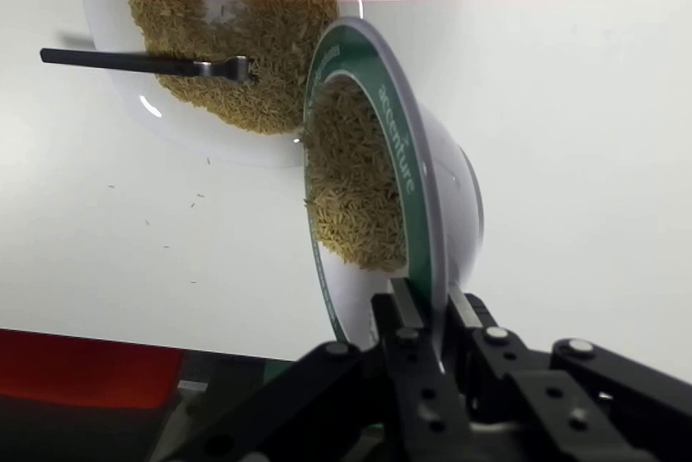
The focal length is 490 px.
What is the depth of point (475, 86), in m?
0.38
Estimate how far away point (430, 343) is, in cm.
11.9
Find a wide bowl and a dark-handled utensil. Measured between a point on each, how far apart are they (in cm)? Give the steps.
Wide bowl: pixel (408, 133), depth ≈ 14.3 cm
Dark-handled utensil: pixel (231, 69), depth ≈ 39.3 cm
Gap in the image plane ≈ 15.4 cm
Depth gap = 39.3 - 14.3 = 25.0 cm
Straight-line distance = sqrt(gap in the image plane^2 + depth gap^2) = sqrt(15.4^2 + 25.0^2) = 29.4 cm
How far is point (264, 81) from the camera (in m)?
0.40
